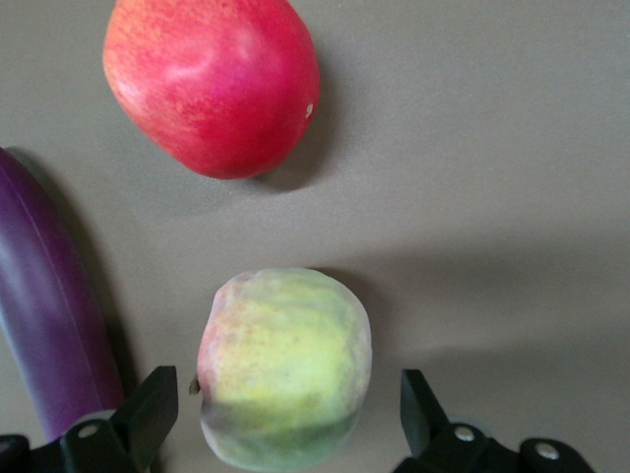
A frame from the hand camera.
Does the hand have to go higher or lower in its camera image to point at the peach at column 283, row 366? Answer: Up
